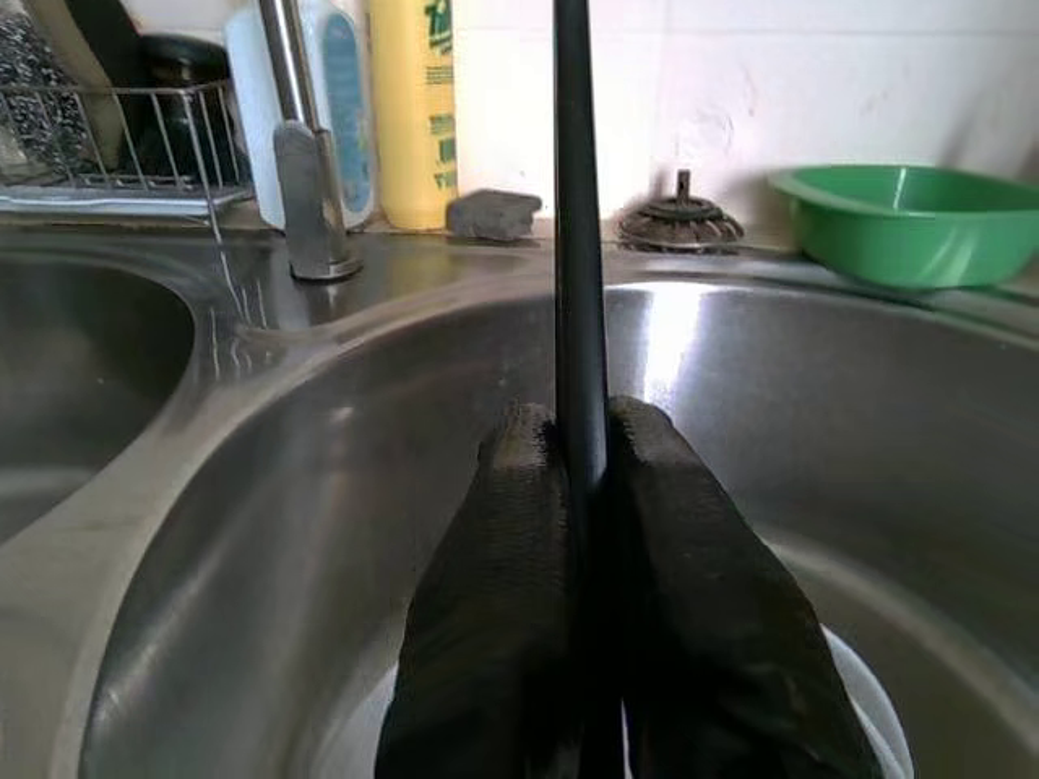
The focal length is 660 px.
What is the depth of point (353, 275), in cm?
35.1
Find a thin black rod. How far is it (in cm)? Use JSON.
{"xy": [578, 242], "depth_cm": 9.7}
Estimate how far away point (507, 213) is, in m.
0.386
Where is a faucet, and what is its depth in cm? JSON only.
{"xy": [322, 255], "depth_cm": 32.1}
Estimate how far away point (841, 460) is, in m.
0.325
